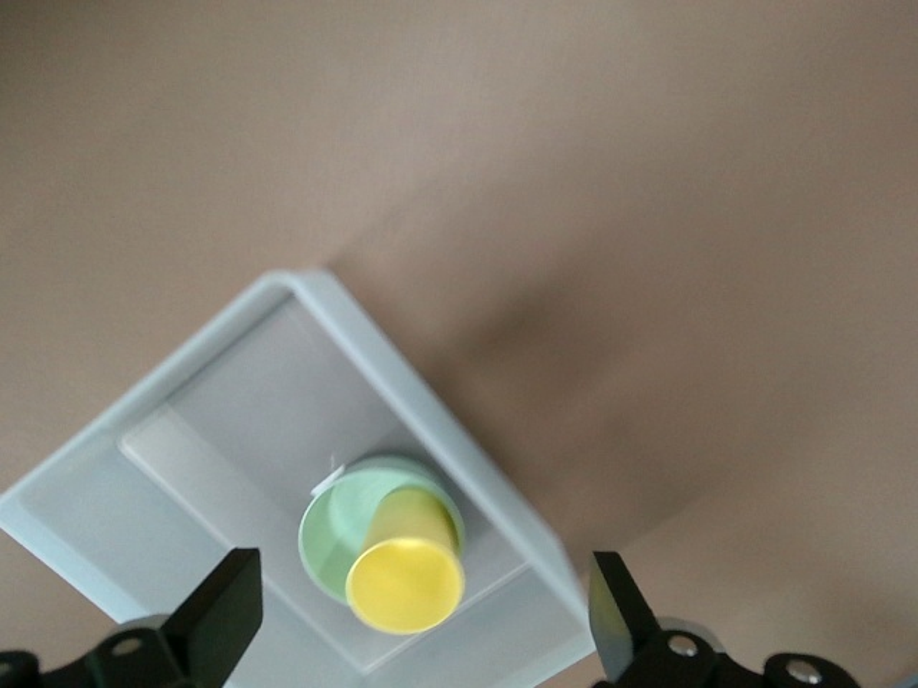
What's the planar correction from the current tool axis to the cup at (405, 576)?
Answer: Move 2.7 cm left and 9.6 cm down.
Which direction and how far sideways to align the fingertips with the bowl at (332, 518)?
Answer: My estimate is 9.0 cm left.
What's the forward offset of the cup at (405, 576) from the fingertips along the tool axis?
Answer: Close to 17.6 cm.
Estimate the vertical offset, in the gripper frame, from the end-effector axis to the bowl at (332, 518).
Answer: Go 8.8 cm down.
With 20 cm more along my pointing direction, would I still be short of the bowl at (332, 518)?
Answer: yes
